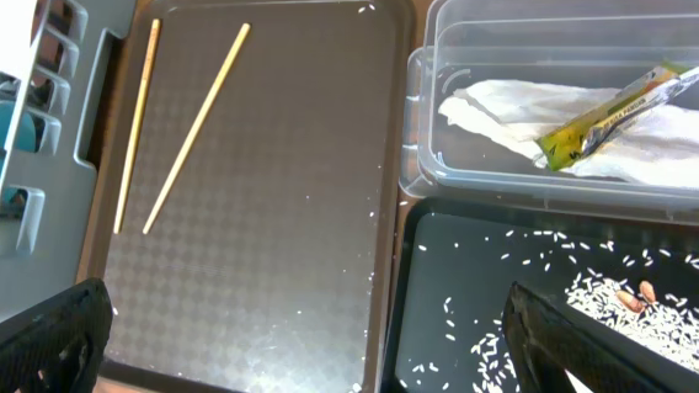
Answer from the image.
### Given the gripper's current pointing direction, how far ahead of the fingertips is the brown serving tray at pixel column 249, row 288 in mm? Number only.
219

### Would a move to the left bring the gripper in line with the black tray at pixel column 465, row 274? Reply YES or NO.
NO.

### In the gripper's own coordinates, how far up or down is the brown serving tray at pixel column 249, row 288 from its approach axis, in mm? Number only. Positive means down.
183

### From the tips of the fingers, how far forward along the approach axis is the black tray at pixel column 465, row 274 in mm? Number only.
193

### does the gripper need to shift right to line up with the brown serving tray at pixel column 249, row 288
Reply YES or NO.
NO.

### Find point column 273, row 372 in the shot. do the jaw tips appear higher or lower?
Higher.

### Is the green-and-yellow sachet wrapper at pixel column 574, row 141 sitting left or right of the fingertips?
right

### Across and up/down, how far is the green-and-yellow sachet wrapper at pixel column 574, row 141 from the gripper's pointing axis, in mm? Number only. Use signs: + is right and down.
(197, 30)

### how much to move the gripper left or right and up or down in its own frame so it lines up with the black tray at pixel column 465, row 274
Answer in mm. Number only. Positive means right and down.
(134, 144)

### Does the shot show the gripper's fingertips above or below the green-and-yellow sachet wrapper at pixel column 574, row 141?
Below.

